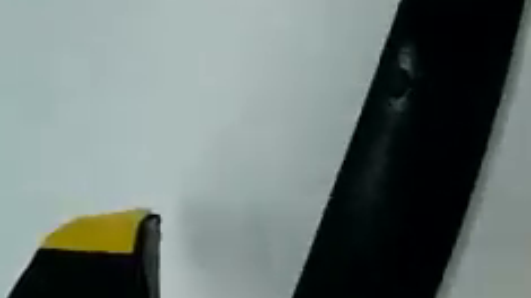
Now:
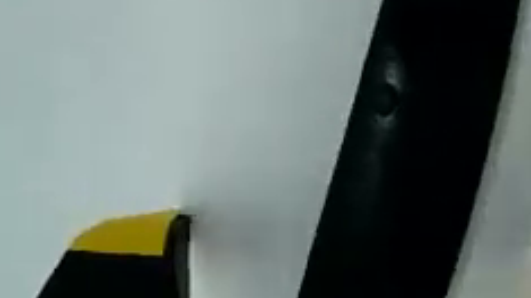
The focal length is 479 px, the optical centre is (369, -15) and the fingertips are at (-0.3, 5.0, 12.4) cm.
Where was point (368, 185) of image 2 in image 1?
[377, 169]
